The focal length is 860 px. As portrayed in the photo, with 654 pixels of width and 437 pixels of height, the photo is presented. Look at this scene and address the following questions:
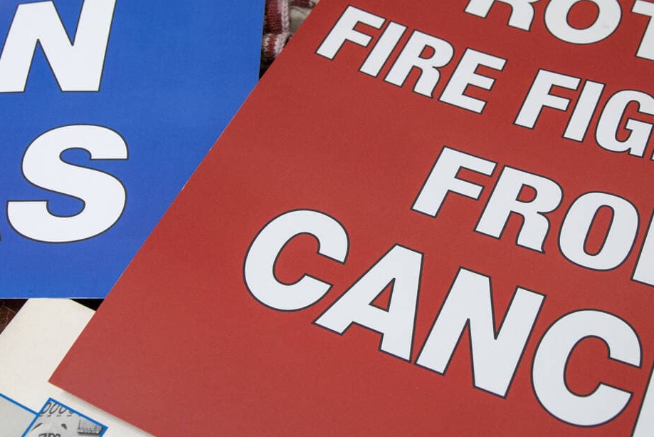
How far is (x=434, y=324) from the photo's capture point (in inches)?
21.8

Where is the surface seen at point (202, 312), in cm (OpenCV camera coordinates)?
(-8, 6, 58)

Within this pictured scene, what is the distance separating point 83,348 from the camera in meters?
0.58

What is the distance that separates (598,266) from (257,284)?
22 centimetres

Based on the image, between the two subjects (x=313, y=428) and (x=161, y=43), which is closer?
(x=313, y=428)

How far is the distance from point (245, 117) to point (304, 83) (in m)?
0.05

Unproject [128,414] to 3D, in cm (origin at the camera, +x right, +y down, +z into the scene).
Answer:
(-12, 12, 56)

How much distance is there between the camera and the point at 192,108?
2.17ft

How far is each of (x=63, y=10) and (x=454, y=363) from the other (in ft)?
1.45

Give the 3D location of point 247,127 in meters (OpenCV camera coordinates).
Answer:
(-0.06, -0.07, 0.64)

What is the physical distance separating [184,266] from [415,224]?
0.52ft

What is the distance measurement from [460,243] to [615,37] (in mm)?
224

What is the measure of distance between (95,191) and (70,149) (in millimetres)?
43

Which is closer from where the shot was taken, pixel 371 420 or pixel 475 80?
pixel 371 420

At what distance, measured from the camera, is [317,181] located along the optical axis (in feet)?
2.02

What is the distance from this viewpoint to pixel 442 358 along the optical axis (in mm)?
542

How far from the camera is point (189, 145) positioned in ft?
2.12

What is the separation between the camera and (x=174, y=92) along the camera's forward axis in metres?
0.67

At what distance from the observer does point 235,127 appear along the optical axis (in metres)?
0.64

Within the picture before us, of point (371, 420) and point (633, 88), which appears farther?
point (633, 88)

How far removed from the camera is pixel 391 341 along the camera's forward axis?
55cm
